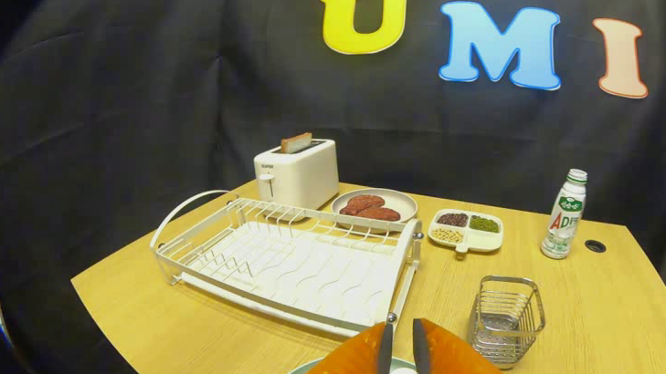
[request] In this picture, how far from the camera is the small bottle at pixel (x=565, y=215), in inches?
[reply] approximately 16.3 in
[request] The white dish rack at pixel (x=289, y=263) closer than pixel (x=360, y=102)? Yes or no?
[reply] yes
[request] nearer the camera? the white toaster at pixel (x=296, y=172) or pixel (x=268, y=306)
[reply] pixel (x=268, y=306)
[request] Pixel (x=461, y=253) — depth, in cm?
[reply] approximately 49.0 cm
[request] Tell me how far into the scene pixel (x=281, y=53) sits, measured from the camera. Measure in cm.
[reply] approximately 90.4 cm
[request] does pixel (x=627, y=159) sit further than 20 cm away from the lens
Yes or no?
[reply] yes
